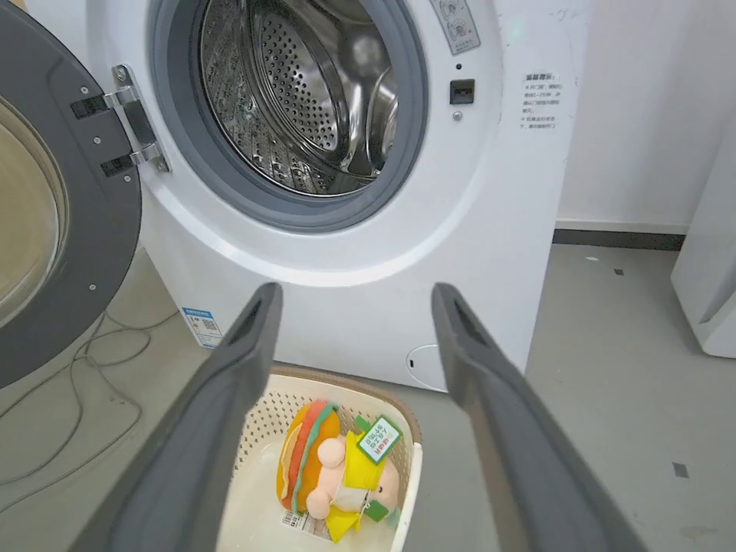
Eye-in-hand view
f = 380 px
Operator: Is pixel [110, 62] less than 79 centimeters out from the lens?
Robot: yes
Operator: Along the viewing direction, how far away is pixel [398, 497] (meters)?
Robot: approximately 0.468 meters
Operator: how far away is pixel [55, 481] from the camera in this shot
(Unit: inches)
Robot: approximately 22.9 inches
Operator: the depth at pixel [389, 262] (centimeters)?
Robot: approximately 49.4 centimeters
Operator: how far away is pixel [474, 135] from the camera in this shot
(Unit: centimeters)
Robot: approximately 37.3 centimeters
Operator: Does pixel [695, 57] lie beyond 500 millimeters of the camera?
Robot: yes
